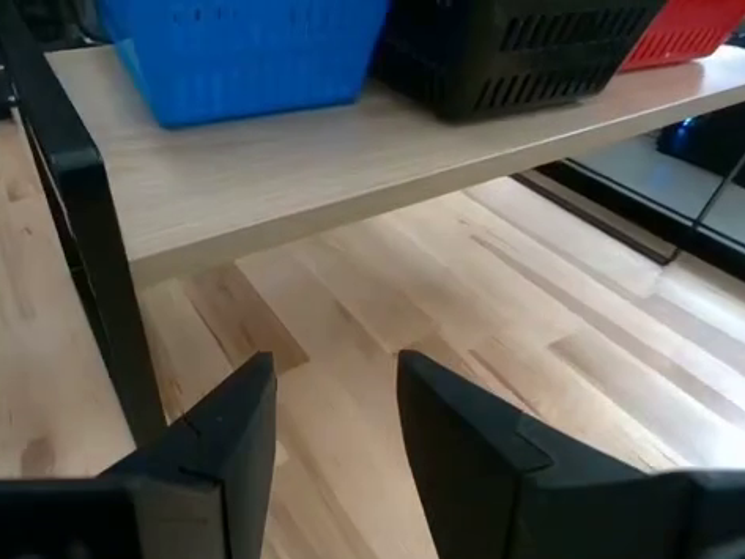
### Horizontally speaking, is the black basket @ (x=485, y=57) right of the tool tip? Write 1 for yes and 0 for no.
1

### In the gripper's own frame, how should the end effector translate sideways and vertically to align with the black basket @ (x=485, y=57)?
60 millimeters right, 69 millimeters up.

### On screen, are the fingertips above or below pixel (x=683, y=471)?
Above.

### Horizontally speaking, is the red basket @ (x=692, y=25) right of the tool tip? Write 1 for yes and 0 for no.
1

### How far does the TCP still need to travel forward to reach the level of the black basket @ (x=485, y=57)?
Approx. 115 millimeters.

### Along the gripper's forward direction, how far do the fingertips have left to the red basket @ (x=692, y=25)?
Approx. 205 millimeters.

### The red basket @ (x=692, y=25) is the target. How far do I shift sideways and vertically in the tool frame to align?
197 millimeters right, 90 millimeters up.

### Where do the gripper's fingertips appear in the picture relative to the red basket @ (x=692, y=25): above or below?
Below.

